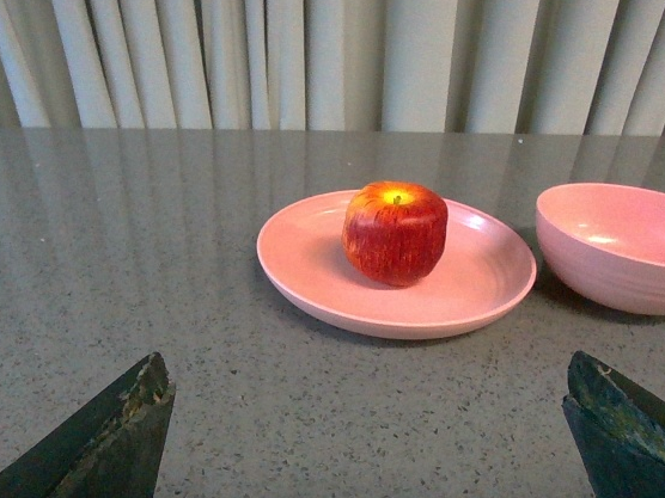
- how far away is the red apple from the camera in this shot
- 29.8 centimetres
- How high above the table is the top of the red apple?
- 6.9 centimetres
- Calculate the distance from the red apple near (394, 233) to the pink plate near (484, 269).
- 9.9 centimetres
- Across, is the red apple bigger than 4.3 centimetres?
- yes
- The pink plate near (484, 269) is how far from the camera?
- 35.5 centimetres
